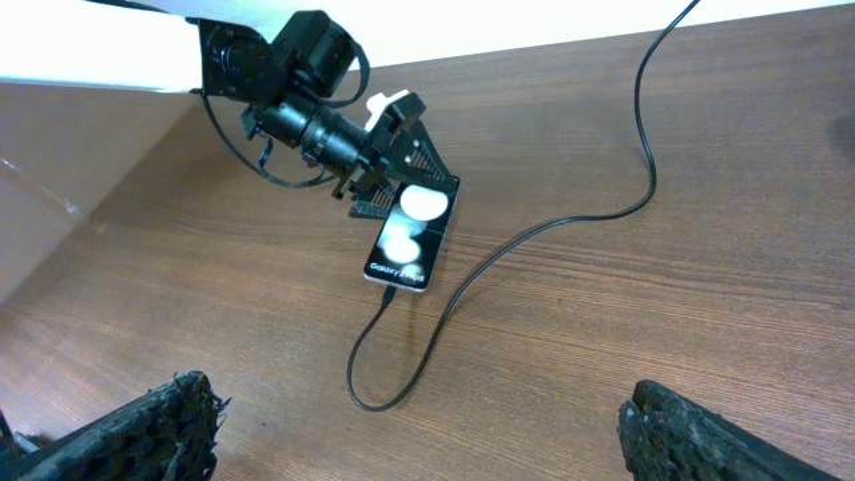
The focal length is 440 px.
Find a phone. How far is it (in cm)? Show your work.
Pixel: (405, 251)
Endpoints: (384, 226), (441, 246)
Span in the image = √((441 - 384)² + (246 - 226)²) = 60 px
True span ≈ 7.2 cm
Depth = focal length × true span / span in the image = 440 × 7.2 / 60 = 52.8 cm
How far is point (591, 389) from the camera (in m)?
0.344
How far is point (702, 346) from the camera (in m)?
0.336
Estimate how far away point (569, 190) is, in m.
0.479
